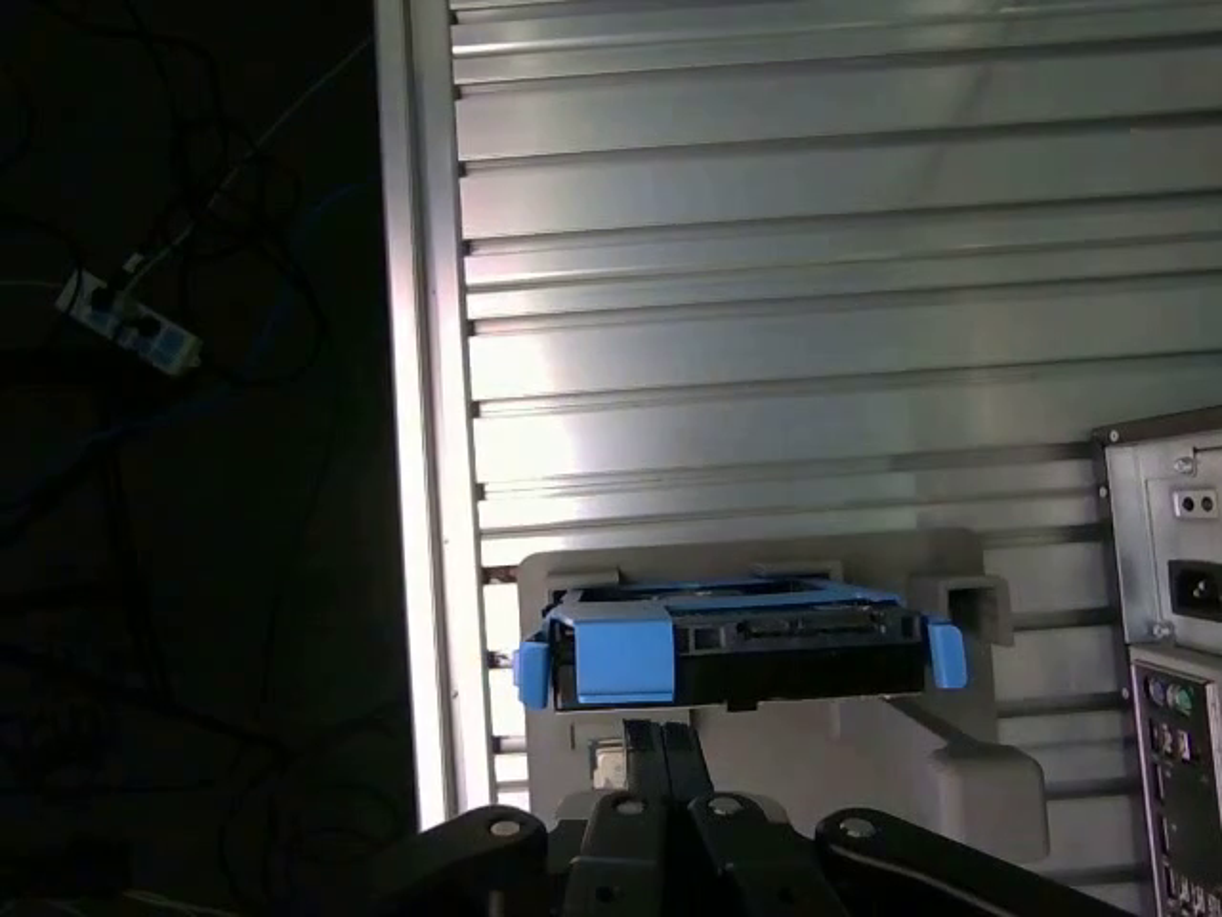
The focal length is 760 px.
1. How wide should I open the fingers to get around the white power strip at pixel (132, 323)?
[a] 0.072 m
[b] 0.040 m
a
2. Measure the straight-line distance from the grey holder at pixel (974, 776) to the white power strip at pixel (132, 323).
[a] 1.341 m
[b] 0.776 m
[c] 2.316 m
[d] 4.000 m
a
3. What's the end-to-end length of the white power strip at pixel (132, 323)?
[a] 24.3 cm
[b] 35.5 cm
a
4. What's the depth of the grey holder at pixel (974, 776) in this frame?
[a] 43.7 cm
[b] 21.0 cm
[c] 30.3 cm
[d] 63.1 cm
b
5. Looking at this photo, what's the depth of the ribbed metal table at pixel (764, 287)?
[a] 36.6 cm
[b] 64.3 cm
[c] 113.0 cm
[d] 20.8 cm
a
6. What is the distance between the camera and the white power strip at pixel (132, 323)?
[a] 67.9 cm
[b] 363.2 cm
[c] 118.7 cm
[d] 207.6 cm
c
